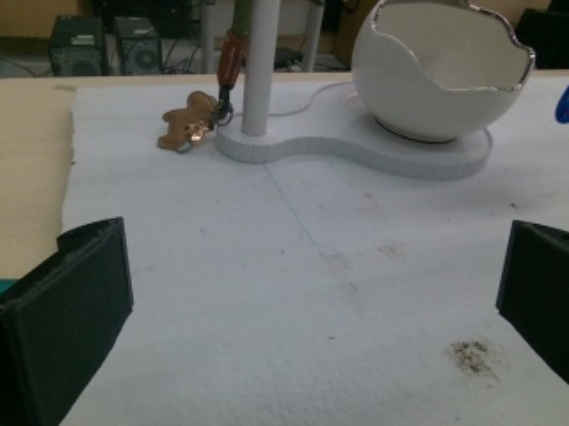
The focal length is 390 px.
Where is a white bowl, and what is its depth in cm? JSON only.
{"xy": [441, 63], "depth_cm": 36.1}
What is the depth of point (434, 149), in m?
0.315
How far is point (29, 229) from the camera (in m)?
0.237
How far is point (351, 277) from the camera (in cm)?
21.4
